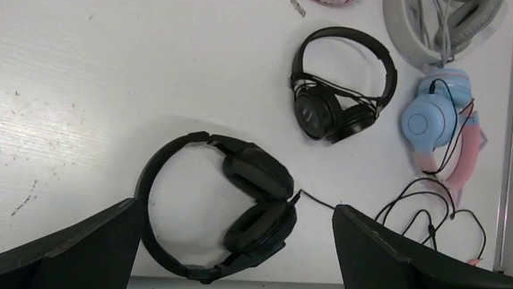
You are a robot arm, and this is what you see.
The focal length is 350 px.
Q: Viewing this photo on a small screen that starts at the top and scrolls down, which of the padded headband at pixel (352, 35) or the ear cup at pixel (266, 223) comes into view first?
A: The padded headband
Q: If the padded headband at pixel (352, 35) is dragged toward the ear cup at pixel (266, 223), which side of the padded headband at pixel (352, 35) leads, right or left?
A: Left
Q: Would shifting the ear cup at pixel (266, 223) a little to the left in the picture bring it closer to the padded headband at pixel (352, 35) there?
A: No
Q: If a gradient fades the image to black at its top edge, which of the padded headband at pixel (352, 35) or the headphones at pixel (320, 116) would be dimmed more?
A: The padded headband
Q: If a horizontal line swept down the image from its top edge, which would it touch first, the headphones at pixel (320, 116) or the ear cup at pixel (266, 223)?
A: The headphones
